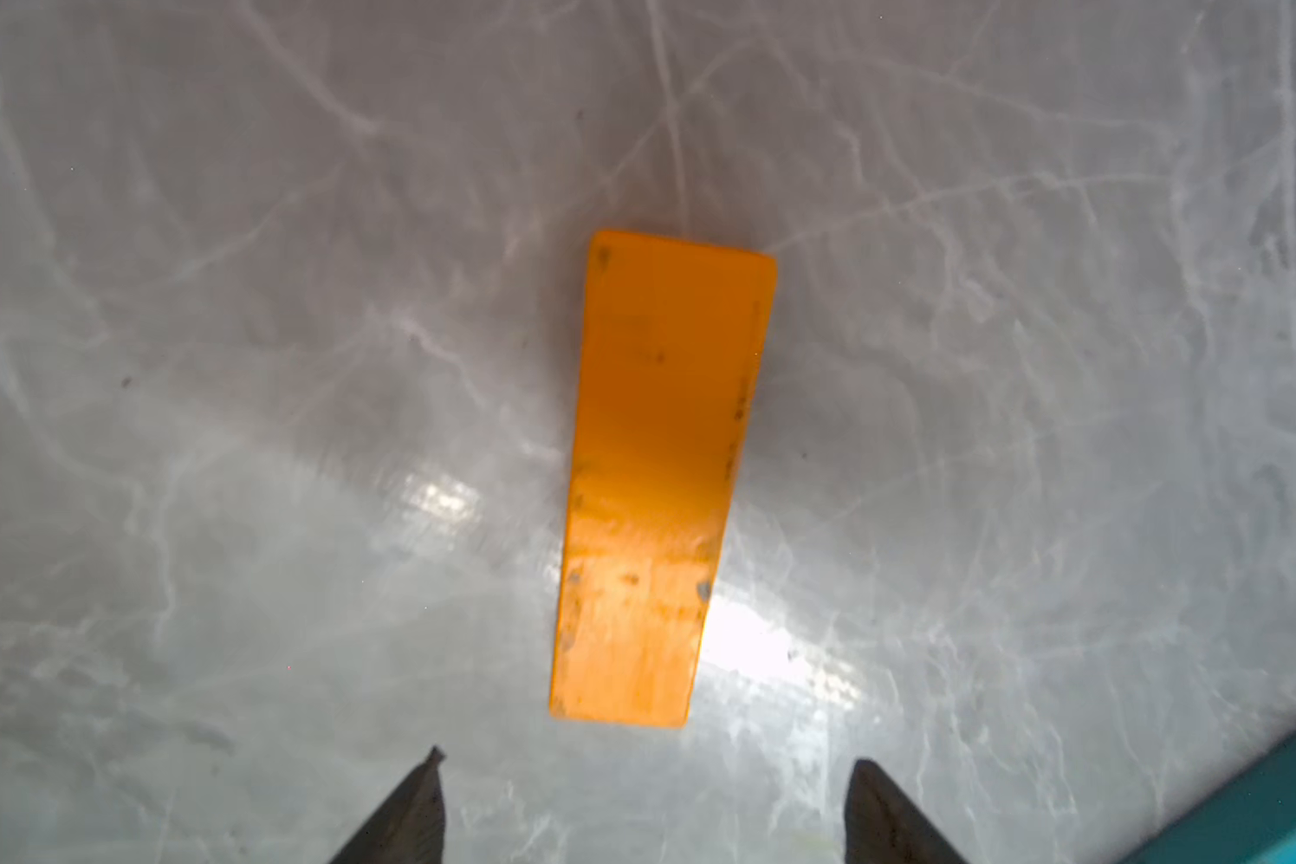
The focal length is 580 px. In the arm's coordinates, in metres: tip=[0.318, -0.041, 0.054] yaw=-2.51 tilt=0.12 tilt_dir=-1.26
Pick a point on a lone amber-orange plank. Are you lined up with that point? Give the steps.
Lone amber-orange plank: at (658, 484)
Going straight down, the gripper lands at: (645, 700)
Gap right in the image ~ 0.003 m
Gap up in the image ~ 0.043 m
Image right, in the arm's axes = (cos(yaw), sin(yaw)) = (cos(-2.51), sin(-2.51)) = (-0.807, -0.590)
Image up, in the arm's axes = (-sin(yaw), cos(yaw)) = (0.590, -0.807)
Move = gap right * image right + gap up * image up = 0.003 * (-0.807, -0.590) + 0.043 * (0.590, -0.807) = (0.023, -0.036) m
Goal = tip + move = (0.318, -0.041) + (0.023, -0.036) = (0.341, -0.077) m
Length of the move = sqrt(0.023**2 + (-0.036)**2) = 0.043 m
Lined up (within 0.02 m)? 0.043 >= 0.02, so no
